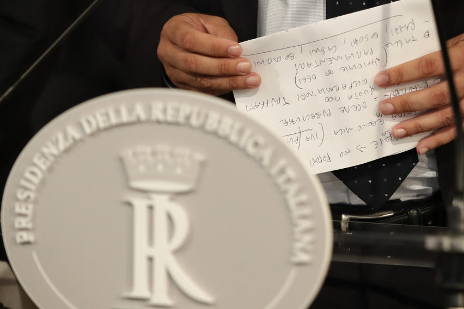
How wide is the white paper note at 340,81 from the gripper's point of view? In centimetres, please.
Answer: Probably around 19.4 cm.
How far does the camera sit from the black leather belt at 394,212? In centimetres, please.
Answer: Somewhere near 89.8 cm.
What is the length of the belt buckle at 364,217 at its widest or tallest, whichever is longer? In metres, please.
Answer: Roughly 0.057 m.
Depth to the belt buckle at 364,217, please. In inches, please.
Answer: Somewhere near 32.8 in.
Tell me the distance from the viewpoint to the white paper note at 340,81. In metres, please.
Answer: 0.801 m from the camera.
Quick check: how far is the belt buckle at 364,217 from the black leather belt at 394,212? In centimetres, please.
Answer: Close to 7.6 cm.
